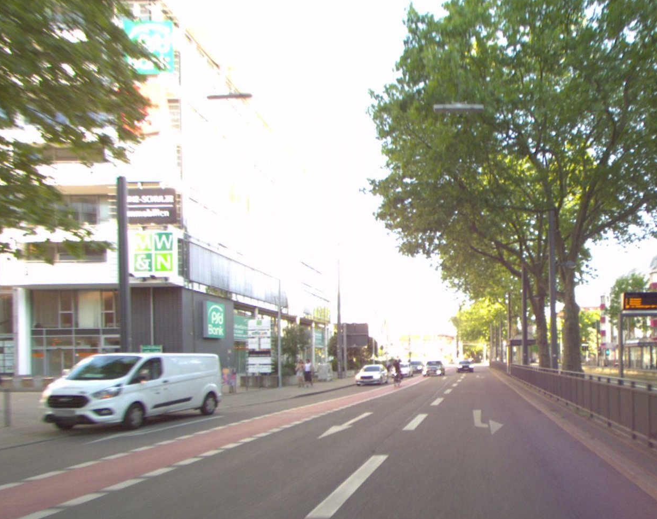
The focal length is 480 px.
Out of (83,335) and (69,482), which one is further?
(83,335)

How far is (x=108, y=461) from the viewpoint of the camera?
9.91 metres

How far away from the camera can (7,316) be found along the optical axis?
148 feet

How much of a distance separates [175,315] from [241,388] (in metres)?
8.69

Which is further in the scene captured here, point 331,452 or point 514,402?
point 514,402

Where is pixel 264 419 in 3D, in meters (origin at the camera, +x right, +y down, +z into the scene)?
(-1.91, 4.86, 15.33)

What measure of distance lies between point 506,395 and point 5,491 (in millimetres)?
16398

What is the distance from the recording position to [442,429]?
1071cm

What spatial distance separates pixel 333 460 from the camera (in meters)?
8.21

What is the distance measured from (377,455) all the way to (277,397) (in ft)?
56.7

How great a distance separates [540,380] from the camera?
653 inches

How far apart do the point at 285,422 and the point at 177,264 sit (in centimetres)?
2249

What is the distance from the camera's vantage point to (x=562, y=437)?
27.6 feet

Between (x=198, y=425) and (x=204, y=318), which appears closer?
(x=198, y=425)

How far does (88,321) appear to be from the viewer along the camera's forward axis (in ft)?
126

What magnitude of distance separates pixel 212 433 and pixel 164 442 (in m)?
1.30

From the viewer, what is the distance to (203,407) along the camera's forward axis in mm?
16353

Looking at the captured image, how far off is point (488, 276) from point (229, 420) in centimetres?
2569

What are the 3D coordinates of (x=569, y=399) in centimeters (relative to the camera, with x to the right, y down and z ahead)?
(619, 351, 1127)

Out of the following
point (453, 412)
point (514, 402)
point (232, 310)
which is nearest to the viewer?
point (453, 412)

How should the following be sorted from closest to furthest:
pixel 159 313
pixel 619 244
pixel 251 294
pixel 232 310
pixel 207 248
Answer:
pixel 619 244 → pixel 159 313 → pixel 207 248 → pixel 232 310 → pixel 251 294

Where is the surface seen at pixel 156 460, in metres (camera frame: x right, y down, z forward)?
(-3.06, 3.71, 9.59)

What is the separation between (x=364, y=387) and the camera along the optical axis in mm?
31444
